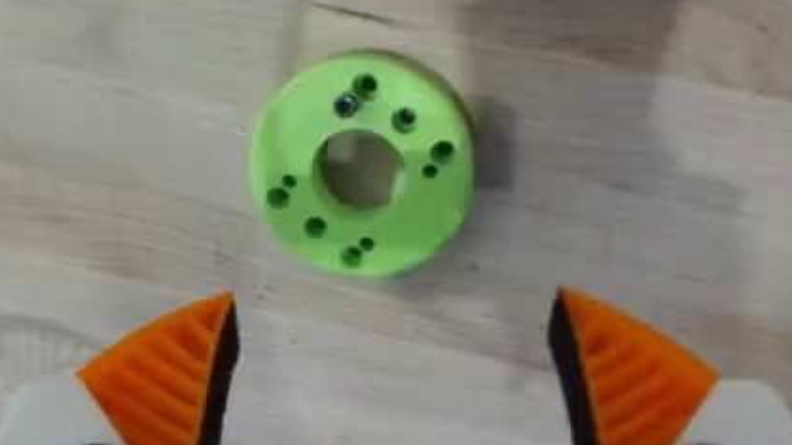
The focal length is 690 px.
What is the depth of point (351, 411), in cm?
34.3
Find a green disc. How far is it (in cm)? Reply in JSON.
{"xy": [362, 91], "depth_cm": 26.3}
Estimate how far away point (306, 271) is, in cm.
31.3
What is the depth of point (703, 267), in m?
0.289
